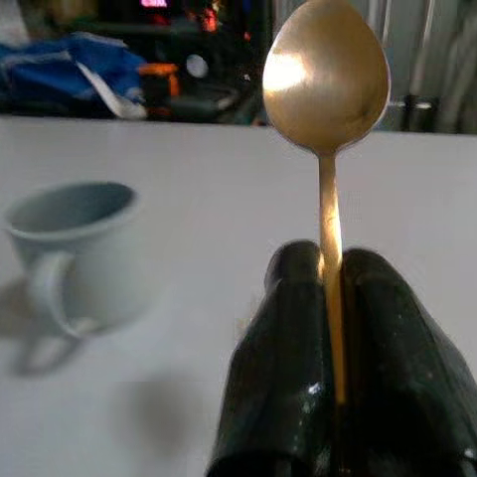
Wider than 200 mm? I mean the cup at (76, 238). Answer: Nope.
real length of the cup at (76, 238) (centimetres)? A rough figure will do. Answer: 10 cm, roughly.
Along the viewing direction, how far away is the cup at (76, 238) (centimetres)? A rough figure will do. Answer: Around 22 cm.
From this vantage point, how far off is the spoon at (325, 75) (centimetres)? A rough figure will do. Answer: About 13 cm.
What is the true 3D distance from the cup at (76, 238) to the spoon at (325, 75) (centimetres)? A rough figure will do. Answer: Straight line: 17 cm.
